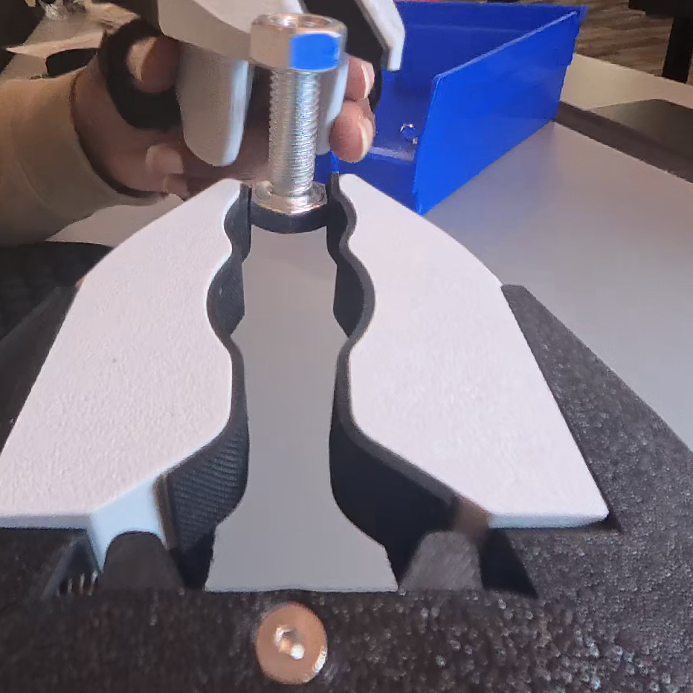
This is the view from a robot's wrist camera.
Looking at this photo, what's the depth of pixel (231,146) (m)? I'd say 0.161 metres.
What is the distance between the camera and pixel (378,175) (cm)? Depth: 39.2 centimetres.
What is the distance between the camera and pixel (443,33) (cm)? Roughly 58.7 centimetres.
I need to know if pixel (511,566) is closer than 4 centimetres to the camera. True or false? False.
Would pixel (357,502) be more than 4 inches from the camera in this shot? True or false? False.
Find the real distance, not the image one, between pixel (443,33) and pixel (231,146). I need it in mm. The distance is about 524 millimetres.
